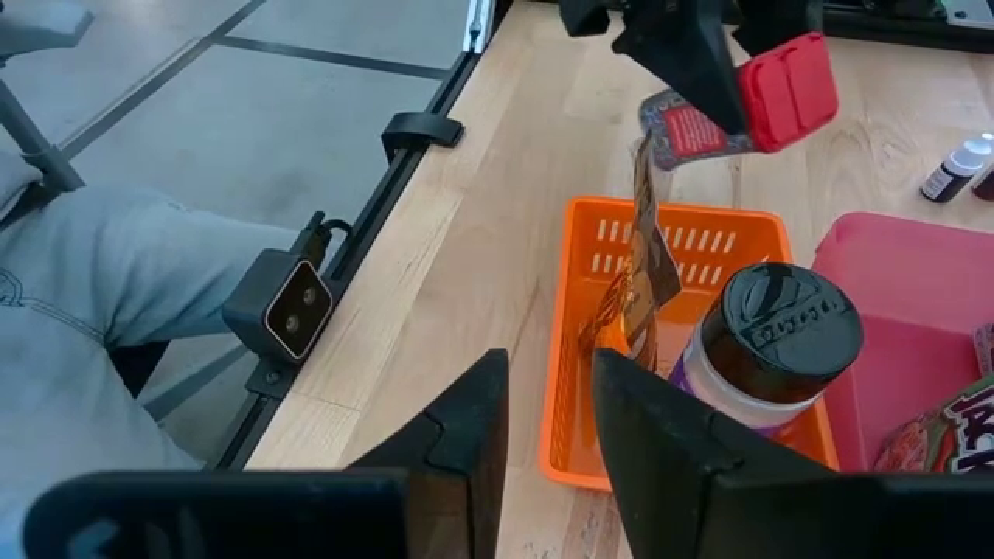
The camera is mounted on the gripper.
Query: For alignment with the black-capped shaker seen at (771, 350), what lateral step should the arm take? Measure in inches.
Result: Best guess: 2.8 in to the right.
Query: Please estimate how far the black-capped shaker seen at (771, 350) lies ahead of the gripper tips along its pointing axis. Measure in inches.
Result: That'd be 1.5 in.
